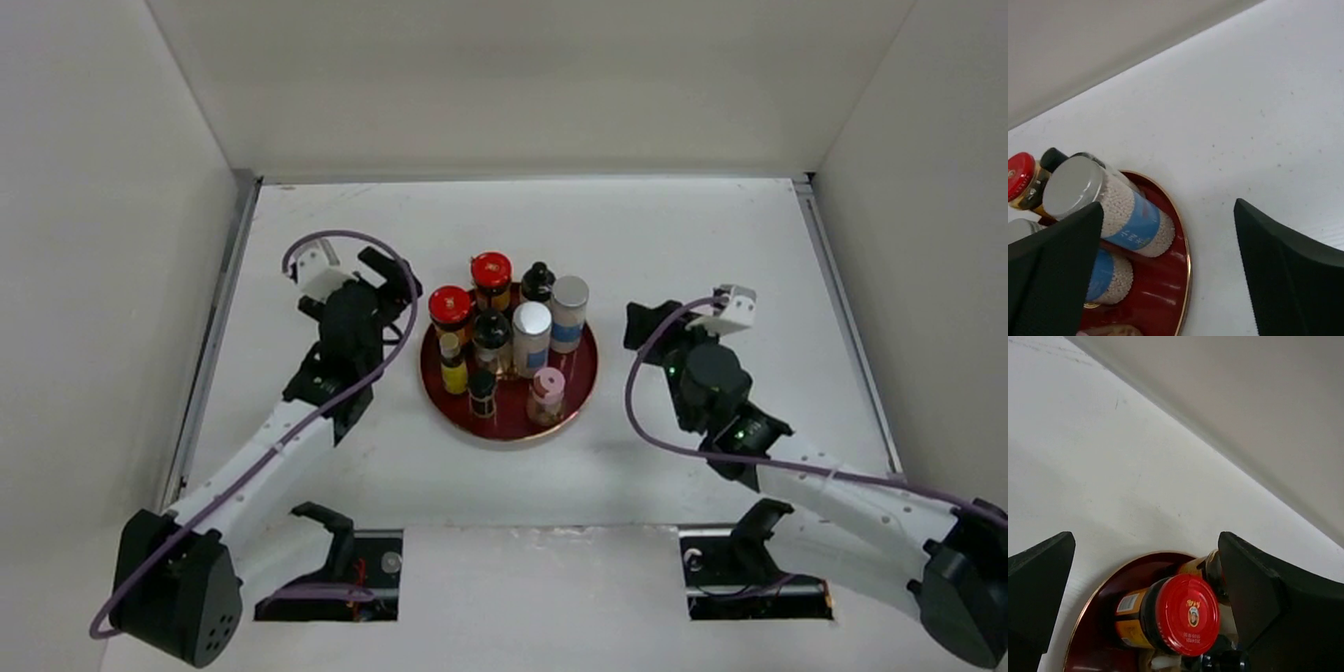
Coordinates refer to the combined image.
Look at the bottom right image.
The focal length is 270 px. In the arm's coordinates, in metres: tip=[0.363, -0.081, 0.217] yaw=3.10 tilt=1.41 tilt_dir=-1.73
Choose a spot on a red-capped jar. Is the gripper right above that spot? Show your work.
Red-capped jar: at (1183, 614)
Where the gripper would land: (1045, 595)
Gap right in the image ≈ 0.080 m
Gap up in the image ≈ -0.028 m
Image right, in the arm's axes = (cos(yaw), sin(yaw)) = (cos(3.10), sin(3.10)) = (-0.999, 0.042)
Image up, in the arm's axes = (-sin(yaw), cos(yaw)) = (-0.042, -0.999)
Move = gap right × image right + gap up × image up = 0.080 × (-0.999, 0.042) + (-0.028) × (-0.042, -0.999) = (-0.079, 0.031) m
Target = tip + move = (0.363, -0.081) + (-0.079, 0.031) = (0.284, -0.050) m
Distance to move = √((-0.079)² + 0.031²) = 0.085 m
Lined up (within 0.02 m)? 0.085 ≥ 0.02, so no
